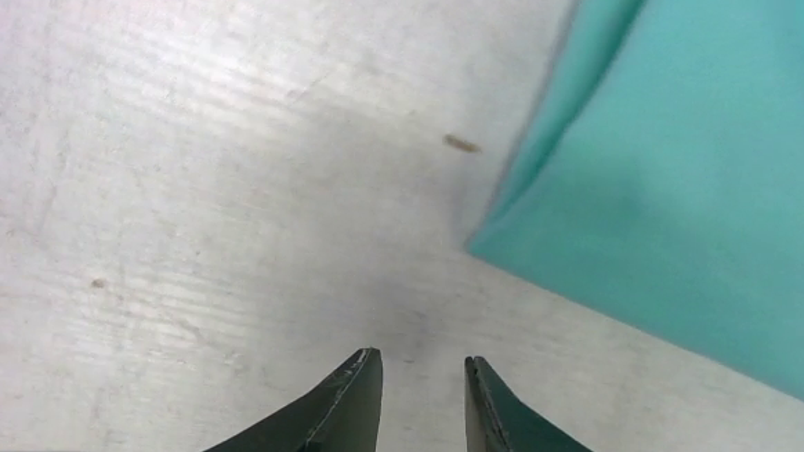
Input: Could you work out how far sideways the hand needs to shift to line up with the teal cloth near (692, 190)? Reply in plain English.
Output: The side-to-side move that centers the gripper on the teal cloth near (692, 190) is 0.098 metres right.
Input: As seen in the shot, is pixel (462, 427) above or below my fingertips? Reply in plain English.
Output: In the shot, pixel (462, 427) is below the fingertips.
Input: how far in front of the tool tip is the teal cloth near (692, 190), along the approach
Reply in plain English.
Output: Looking down the gripper's axis, the fingertips are behind the teal cloth near (692, 190) by 0.079 metres.
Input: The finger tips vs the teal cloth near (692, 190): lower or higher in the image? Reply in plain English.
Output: The finger tips are lower in the image.
